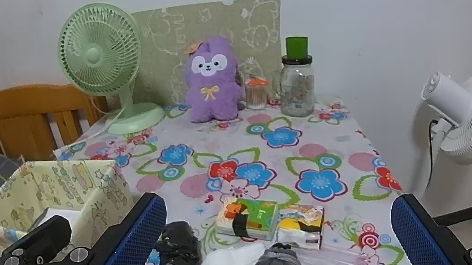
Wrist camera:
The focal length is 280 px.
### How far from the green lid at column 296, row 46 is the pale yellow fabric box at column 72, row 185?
52.7 centimeters or so.

